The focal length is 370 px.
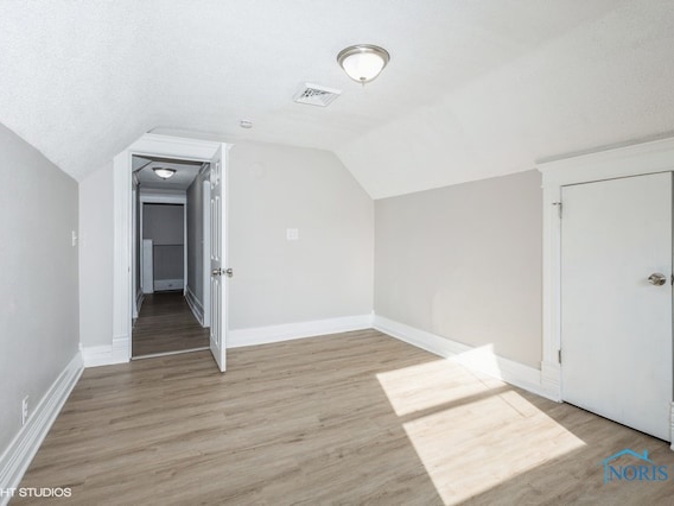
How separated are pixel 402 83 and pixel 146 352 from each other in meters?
3.69

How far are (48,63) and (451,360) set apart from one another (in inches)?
146

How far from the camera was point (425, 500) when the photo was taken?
1.76 meters

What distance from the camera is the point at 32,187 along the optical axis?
223 cm

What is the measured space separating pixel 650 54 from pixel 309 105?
2.26 m

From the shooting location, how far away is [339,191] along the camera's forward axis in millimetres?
4881

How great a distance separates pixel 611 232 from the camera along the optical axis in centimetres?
248

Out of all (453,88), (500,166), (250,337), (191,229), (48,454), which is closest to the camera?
(48,454)

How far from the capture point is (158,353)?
402 centimetres

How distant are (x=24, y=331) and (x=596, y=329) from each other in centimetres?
361

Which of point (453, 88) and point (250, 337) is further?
point (250, 337)

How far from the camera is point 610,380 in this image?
2.49 meters

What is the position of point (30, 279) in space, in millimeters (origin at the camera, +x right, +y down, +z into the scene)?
(-1761, 154, 2202)

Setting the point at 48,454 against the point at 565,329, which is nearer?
the point at 48,454

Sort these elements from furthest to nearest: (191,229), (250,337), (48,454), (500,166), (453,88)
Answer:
1. (191,229)
2. (250,337)
3. (500,166)
4. (453,88)
5. (48,454)

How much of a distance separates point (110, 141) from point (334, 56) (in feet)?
6.60

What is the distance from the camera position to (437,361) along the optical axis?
12.3 feet

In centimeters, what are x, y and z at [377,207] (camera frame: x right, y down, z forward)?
(57, -63, 508)

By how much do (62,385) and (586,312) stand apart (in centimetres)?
391

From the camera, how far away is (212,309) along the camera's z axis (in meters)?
3.87

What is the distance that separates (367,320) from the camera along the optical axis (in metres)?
5.10

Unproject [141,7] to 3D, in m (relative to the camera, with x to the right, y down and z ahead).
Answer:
(-0.89, -1.12, 1.73)

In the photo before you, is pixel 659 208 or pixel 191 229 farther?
pixel 191 229
